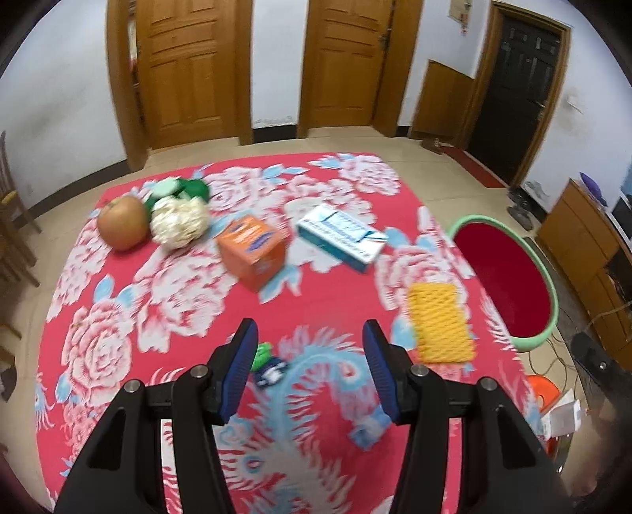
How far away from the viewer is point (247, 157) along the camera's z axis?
39.2cm

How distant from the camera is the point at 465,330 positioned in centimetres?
19.5

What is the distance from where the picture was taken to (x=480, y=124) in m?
1.922

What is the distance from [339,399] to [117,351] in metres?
0.205

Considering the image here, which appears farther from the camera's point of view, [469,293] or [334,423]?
[469,293]

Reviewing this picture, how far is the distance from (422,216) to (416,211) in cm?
1.3

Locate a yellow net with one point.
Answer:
[441, 322]

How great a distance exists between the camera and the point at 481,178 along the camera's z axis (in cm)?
177.4

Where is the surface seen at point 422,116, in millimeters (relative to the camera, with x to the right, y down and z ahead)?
(1080, -1435, 1908)

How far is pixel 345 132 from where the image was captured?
1.958 meters

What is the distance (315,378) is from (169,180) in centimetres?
28.9

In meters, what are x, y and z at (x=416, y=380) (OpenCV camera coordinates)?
(0.034, 0.040, 0.069)

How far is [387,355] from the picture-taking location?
0.087 m

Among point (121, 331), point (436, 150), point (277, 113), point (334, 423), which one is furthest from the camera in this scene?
point (436, 150)

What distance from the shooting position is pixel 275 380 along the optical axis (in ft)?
0.542

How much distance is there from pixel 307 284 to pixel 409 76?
2.279 m

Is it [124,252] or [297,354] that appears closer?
[297,354]

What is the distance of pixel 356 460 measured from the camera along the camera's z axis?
13.2 cm
